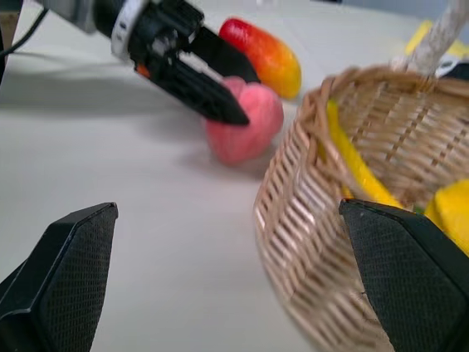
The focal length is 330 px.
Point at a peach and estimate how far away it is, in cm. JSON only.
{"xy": [253, 119], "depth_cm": 25.7}
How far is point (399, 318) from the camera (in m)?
0.075
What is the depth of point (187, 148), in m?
0.286
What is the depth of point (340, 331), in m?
0.177
